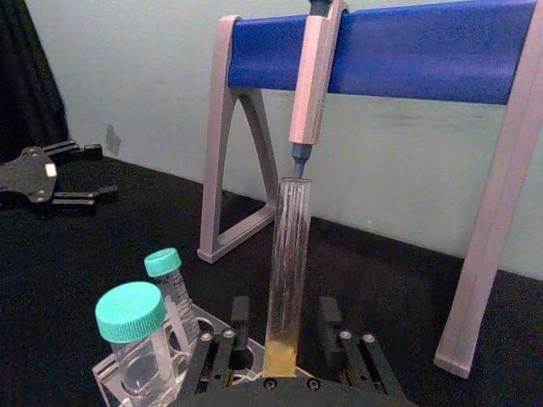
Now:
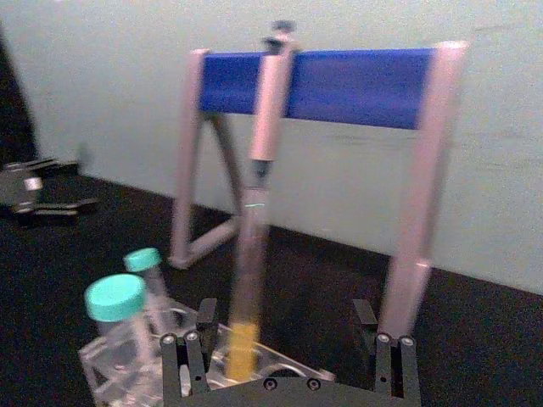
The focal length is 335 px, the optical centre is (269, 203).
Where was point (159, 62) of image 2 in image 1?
[186, 35]
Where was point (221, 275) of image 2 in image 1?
[252, 271]
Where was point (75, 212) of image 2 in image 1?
[94, 201]
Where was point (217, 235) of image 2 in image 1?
[249, 225]
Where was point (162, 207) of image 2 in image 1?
[189, 194]
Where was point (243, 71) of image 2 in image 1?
[277, 39]
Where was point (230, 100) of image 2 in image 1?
[263, 74]
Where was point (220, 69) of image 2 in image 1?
[251, 37]
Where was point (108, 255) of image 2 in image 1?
[132, 245]
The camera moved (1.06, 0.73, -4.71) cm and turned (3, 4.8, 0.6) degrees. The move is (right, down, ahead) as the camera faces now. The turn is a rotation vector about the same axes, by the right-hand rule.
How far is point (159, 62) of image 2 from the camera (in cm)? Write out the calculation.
Same point in image 1: (186, 35)
Lens distortion: small
Corrected for the turn = (186, 35) rotated by (-3, -4.8, -0.6) degrees = (156, 54)
Parallax in y = 54 - 62 = -8 px, too small to triangulate
Depth: about 58.3 cm
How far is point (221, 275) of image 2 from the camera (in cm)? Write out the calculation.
Same point in image 1: (252, 271)
Lens distortion: small
Corrected for the turn = (252, 271) rotated by (-3, -4.8, -0.6) degrees = (224, 290)
Parallax in y = 290 - 275 = 15 px
Pixels from centre = 290 - 203 = 87 px
Depth = (focal length * move down - pixels from centre * move ahead) / parallax = (335 * 0.73 - 87 * (-4.71)) / 15 = (244.55 - (-409.77)) / 15 = 654.32 / 15 = 43.6 cm
